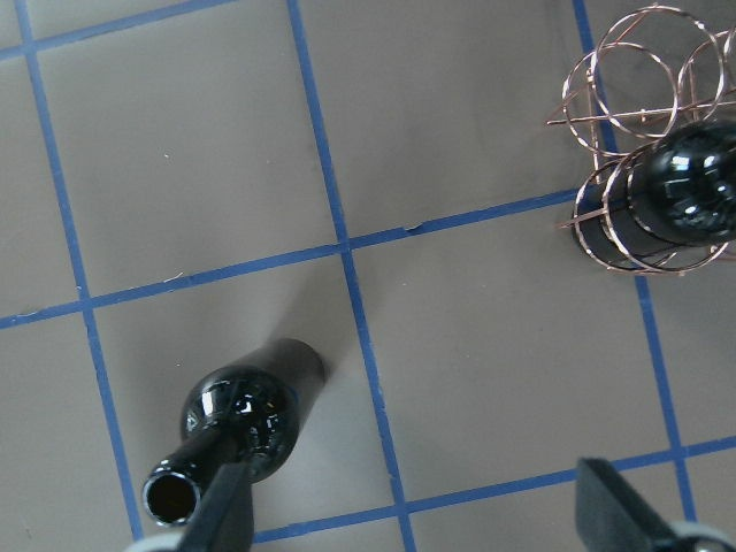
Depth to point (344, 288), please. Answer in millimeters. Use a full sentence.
Point (344, 288) lies at roughly 469 millimeters from the camera.
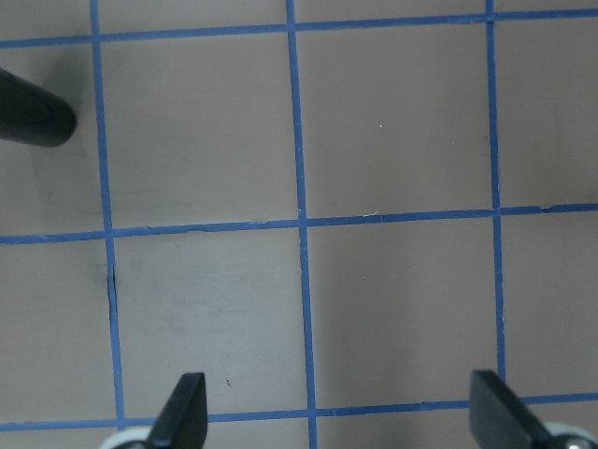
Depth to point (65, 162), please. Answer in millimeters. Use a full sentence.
Point (65, 162) lies at roughly 533 millimeters from the camera.
